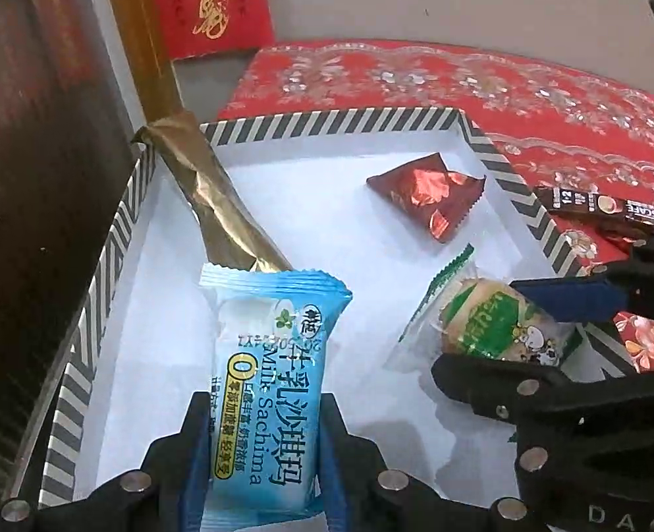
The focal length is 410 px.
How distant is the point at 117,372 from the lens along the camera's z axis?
16.2 centimetres

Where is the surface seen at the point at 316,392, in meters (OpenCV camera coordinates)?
(-0.002, 0.034, 0.106)

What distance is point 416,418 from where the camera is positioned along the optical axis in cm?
15.3

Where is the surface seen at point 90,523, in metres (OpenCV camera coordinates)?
(-0.042, 0.048, 0.054)

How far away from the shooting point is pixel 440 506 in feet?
0.229

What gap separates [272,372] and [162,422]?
7.6 cm

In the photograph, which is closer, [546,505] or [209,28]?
[546,505]

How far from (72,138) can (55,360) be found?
11.14 inches

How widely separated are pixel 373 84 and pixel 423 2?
9.91 inches

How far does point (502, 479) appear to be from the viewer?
5.24 inches

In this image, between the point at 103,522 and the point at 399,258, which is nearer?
the point at 103,522

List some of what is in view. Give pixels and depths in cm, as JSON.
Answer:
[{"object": "cake", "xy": [487, 322], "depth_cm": 14.5}, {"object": "blue Milk Sachima packet", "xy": [272, 372], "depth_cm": 10.6}]

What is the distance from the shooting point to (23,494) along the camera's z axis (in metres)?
0.291

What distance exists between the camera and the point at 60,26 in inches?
14.00

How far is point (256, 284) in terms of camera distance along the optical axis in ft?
0.401

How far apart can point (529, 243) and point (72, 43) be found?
540 mm

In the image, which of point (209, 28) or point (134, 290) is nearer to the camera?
point (134, 290)

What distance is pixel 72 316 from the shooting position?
435mm
